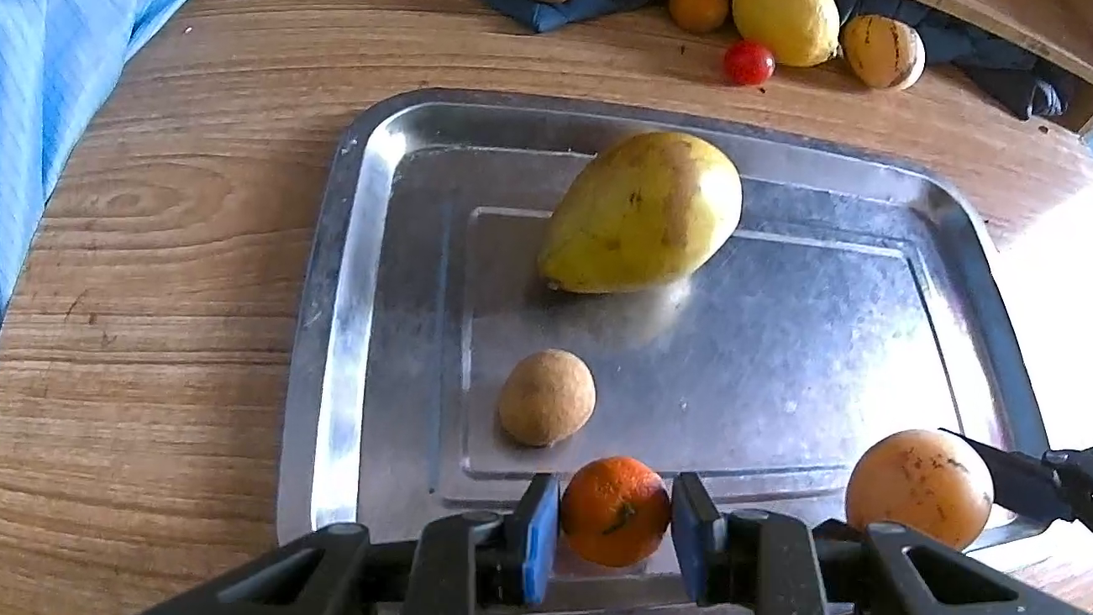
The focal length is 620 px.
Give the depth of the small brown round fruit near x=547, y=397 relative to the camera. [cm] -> around 17.8 cm
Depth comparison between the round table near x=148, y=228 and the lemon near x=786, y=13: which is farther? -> the lemon
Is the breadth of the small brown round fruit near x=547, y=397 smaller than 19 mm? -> no
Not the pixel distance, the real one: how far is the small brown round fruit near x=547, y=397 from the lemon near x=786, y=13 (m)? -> around 0.244 m
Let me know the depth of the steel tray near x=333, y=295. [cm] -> around 18.1 cm
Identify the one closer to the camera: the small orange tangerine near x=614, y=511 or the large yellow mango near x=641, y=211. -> the small orange tangerine
